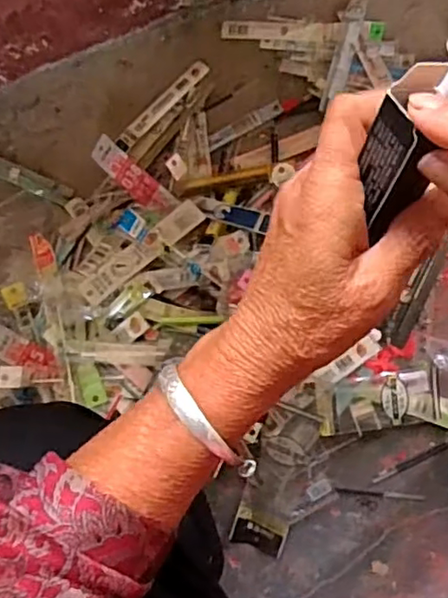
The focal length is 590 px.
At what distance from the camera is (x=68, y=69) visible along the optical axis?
830 mm

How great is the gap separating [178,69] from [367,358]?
465 mm

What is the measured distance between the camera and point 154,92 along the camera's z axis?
820mm

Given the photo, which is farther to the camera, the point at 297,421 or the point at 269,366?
the point at 297,421

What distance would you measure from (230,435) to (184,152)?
0.586 meters

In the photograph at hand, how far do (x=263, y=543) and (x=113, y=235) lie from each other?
0.415 m

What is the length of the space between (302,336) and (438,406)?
51.7cm

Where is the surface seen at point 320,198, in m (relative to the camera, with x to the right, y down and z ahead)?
(0.038, -0.039, 0.230)

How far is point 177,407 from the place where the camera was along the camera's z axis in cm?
25.9

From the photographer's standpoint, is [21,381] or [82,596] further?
[21,381]

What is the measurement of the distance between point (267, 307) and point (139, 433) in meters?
0.078

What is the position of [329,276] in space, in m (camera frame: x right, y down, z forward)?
(0.042, -0.009, 0.230)

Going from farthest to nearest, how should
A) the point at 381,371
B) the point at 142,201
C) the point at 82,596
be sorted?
1. the point at 142,201
2. the point at 381,371
3. the point at 82,596

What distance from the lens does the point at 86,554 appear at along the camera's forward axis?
243 millimetres

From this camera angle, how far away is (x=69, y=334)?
28.83 inches

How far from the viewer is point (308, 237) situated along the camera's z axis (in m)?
0.234

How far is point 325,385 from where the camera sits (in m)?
0.685

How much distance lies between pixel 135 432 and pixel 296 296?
0.304 ft

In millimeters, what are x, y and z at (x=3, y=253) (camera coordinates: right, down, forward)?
(-283, -58, 784)

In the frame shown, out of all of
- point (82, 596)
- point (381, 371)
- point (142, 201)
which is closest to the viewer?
point (82, 596)

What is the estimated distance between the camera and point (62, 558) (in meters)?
0.242

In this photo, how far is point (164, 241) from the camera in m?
0.713

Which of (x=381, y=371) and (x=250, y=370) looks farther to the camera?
(x=381, y=371)
